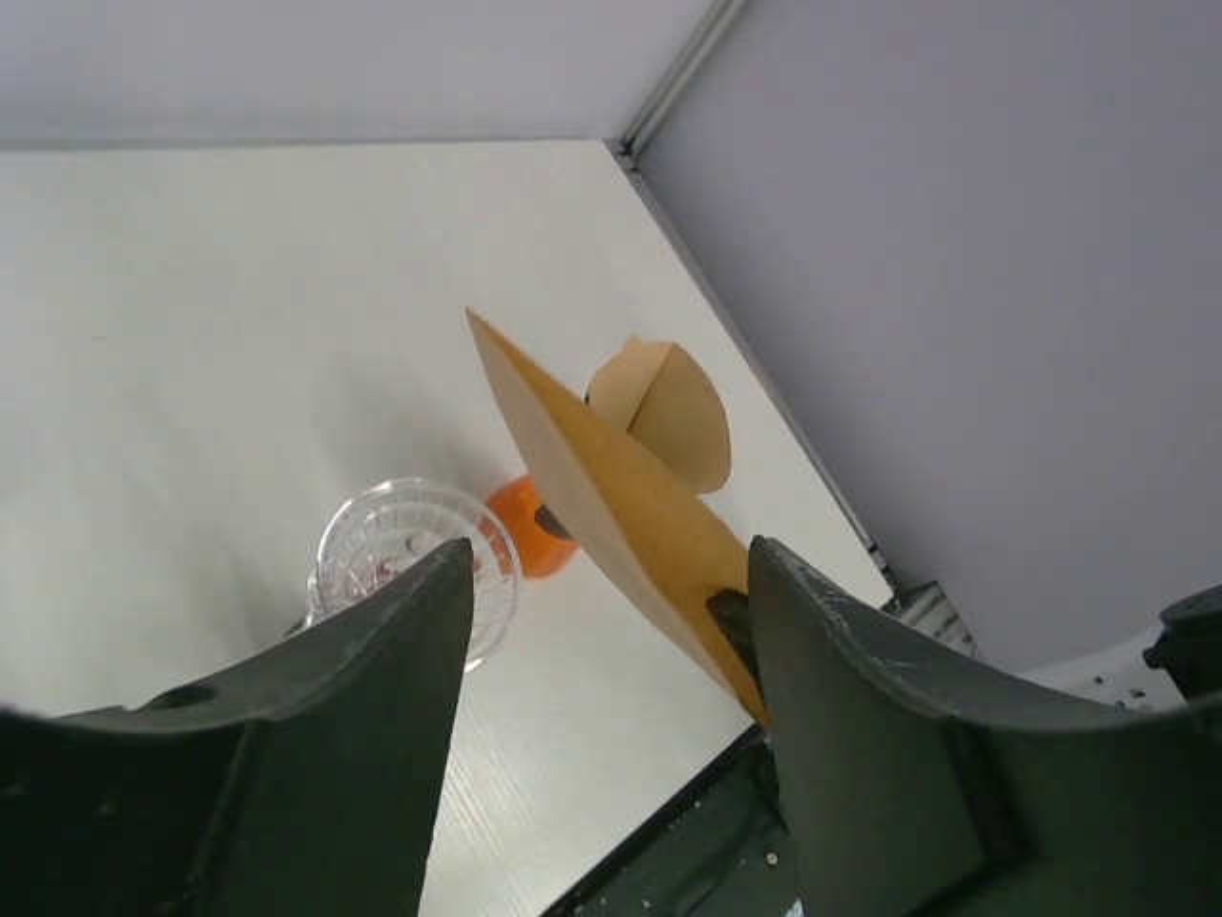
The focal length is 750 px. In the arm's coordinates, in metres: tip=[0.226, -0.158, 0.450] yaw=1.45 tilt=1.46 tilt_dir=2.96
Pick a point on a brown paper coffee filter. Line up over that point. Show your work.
Brown paper coffee filter: pixel (652, 390)
Going straight down, the gripper lands at: (273, 813)
Gap right in the picture ≈ 0.164 m
Gap up in the picture ≈ 0.265 m
Picture right, in the arm's axes = (cos(yaw), sin(yaw)) = (cos(1.45), sin(1.45)) = (0.121, 0.993)
Picture up, in the arm's axes = (-sin(yaw), cos(yaw)) = (-0.993, 0.121)
Move = gap right × picture right + gap up × picture up = 0.164 × (0.121, 0.993) + 0.265 × (-0.993, 0.121) = (-0.243, 0.195) m
Goal = tip + move = (0.226, -0.158) + (-0.243, 0.195) = (-0.017, 0.037) m
Length of the move = √((-0.243)² + 0.195²) = 0.312 m
Lined up before moving (within 0.02 m)? 0.312 ≥ 0.02, so no
